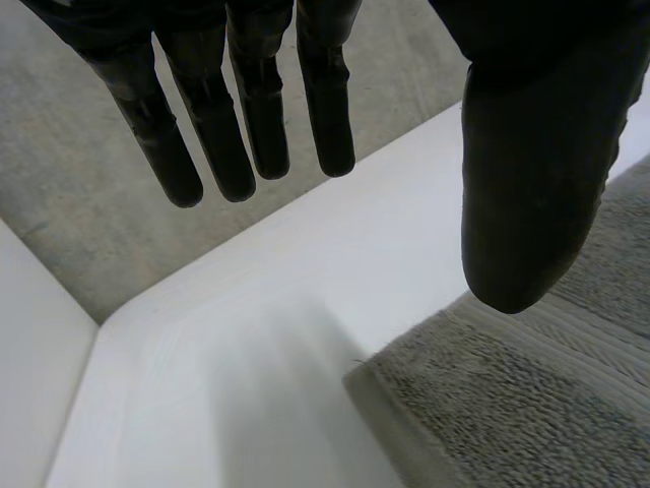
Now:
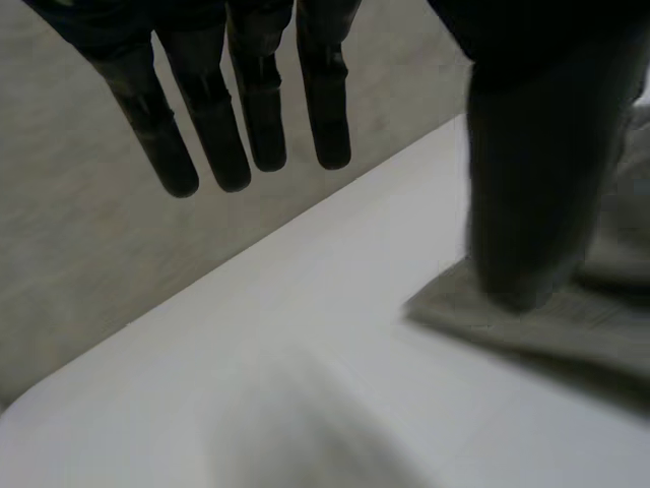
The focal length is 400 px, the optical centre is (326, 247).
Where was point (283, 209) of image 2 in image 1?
[400, 119]
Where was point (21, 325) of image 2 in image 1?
[116, 233]
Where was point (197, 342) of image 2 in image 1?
[327, 254]
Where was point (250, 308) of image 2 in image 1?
[392, 217]
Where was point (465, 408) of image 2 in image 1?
out of view
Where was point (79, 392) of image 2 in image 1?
[185, 307]
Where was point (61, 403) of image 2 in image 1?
[165, 317]
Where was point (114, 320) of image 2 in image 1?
[211, 236]
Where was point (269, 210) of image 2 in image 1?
[384, 119]
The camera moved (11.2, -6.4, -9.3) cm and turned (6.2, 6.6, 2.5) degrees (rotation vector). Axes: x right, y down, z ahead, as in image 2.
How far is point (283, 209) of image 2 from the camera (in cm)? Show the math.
Same point in image 1: (400, 119)
Lens distortion: small
Corrected for the turn = (400, 119) rotated by (-6.2, -6.6, -2.5) degrees = (347, 165)
Parallax in x = 347 - 283 = 64 px
Pixels from centre = 347 - 326 = 21 px
Depth = (focal length * move right - pixels from centre * move ahead) / parallax = (400 * 11.2 - 21 * (-9.3)) / 64 = (4480 - (-195.3)) / 64 = 4675.3 / 64 = 73.1 cm
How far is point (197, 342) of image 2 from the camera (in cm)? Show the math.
Same point in image 1: (327, 254)
Lens distortion: small
Corrected for the turn = (327, 254) rotated by (-6.2, -6.6, -2.5) degrees = (282, 299)
Parallax in x = 282 - 197 = 85 px
Pixels from centre = 282 - 326 = -44 px
Depth = (focal length * move right - pixels from centre * move ahead) / parallax = (400 * 11.2 - (-44) * (-9.3)) / 85 = (4480 - 409.2) / 85 = 4070.8 / 85 = 47.9 cm
